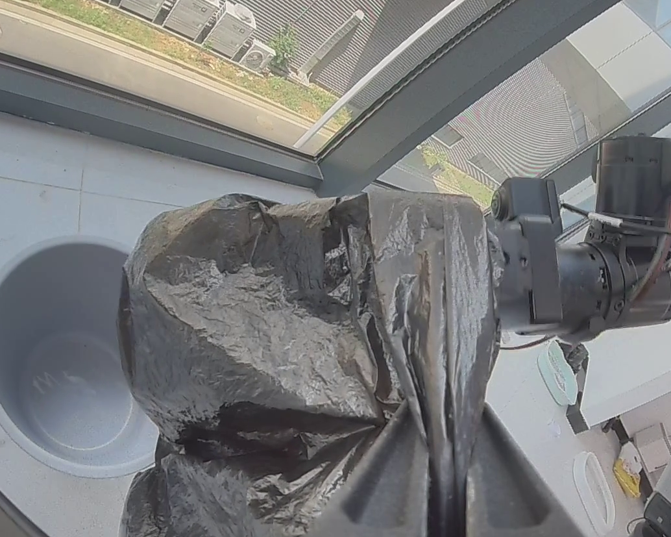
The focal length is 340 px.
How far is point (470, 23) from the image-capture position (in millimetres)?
687

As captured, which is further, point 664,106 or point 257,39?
point 664,106

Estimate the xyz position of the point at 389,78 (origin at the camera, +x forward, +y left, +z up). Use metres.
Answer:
(0.832, -0.127, 0.519)

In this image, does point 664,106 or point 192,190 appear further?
point 664,106

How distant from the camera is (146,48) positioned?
59.1 cm

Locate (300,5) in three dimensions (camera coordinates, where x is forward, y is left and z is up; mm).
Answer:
(590, 105, 533)

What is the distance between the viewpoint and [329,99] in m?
0.860

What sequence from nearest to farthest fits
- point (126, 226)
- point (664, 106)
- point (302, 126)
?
point (126, 226)
point (302, 126)
point (664, 106)

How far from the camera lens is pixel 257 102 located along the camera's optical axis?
0.811 m

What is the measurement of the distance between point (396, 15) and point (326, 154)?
477mm

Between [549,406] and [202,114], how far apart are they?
1.980 metres

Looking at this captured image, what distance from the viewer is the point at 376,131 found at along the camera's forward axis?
90.3 centimetres

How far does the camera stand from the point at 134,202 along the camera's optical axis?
64.2 cm

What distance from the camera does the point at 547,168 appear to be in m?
1.662

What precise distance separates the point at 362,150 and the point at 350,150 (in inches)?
1.88

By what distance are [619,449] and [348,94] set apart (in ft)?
11.013

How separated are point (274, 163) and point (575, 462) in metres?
1.947

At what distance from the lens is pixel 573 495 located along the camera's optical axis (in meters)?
1.192

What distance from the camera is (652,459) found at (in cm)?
175.8

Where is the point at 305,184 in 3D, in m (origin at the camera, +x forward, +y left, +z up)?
(1.031, 0.098, 0.254)

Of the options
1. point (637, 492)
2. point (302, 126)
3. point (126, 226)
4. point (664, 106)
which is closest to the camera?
point (126, 226)

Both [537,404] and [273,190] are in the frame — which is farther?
[537,404]

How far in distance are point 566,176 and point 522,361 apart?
3.850 ft
